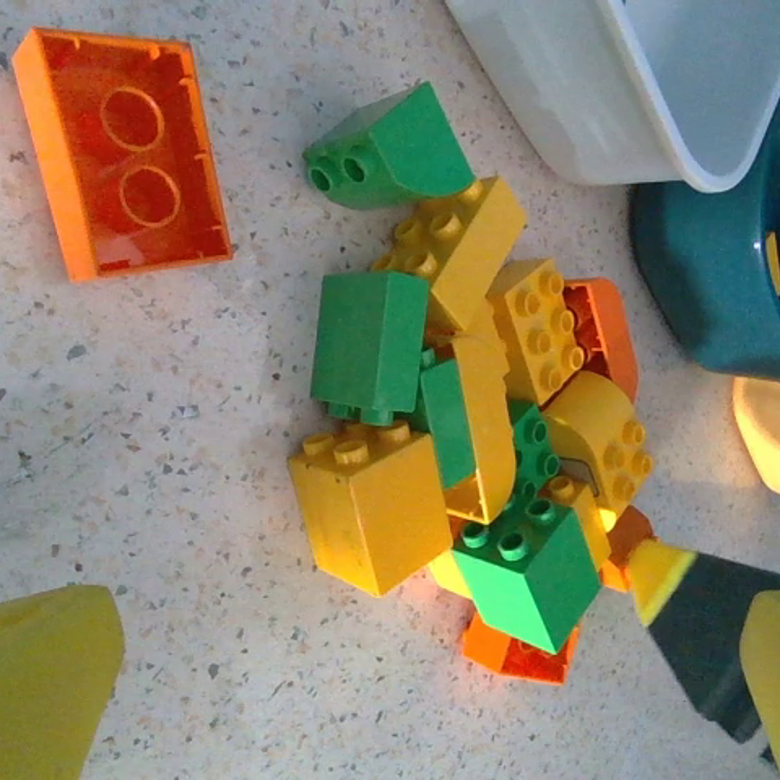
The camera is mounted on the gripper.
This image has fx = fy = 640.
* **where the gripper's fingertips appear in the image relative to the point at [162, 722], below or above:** Above.
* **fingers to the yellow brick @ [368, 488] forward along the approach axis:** 73 mm.
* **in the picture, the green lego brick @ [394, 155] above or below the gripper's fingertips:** Above.
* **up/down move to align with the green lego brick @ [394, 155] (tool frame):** Up: 52 mm.
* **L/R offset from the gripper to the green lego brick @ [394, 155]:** Left: 10 mm.
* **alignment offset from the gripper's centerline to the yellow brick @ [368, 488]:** Left: 17 mm, down: 29 mm.
